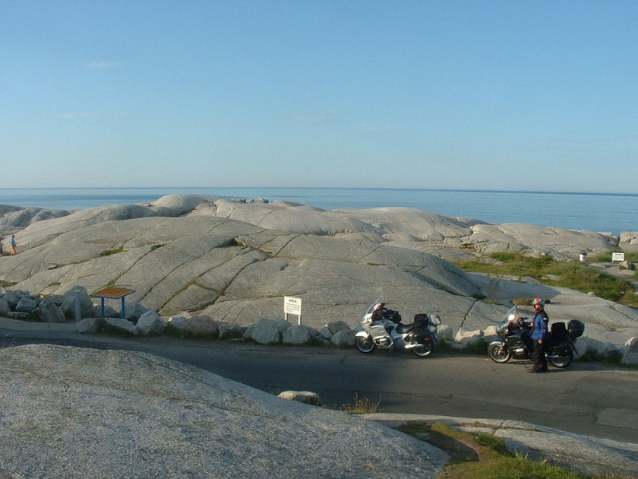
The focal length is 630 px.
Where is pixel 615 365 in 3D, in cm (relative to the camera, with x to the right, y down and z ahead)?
(642, 272, 1374)

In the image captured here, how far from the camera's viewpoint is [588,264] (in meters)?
42.5

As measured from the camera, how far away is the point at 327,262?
23.1 m

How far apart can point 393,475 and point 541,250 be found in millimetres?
47599

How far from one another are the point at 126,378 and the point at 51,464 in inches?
91.0

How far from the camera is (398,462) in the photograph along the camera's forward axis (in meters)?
6.26

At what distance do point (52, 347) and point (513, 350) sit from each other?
9179 millimetres

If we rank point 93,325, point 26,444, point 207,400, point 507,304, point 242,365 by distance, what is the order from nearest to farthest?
point 26,444, point 207,400, point 242,365, point 93,325, point 507,304

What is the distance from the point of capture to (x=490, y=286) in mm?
28516

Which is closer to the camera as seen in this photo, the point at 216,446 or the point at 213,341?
the point at 216,446

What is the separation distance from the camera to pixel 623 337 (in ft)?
62.4

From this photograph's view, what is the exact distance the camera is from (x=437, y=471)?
6.26m

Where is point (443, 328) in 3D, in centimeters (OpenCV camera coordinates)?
(313, 225, 1602)

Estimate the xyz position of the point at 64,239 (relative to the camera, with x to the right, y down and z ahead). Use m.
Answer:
(-11.60, 0.02, 28.89)

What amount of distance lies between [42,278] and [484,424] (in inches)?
825

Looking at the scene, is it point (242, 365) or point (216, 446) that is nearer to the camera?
point (216, 446)

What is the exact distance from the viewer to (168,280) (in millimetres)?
22641

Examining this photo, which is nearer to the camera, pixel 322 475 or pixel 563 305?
pixel 322 475

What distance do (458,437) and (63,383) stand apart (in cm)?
469

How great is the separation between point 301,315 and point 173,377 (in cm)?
1031

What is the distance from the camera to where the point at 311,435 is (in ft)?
22.0

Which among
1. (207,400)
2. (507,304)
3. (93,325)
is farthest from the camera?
(507,304)

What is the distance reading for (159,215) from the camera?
48844 millimetres
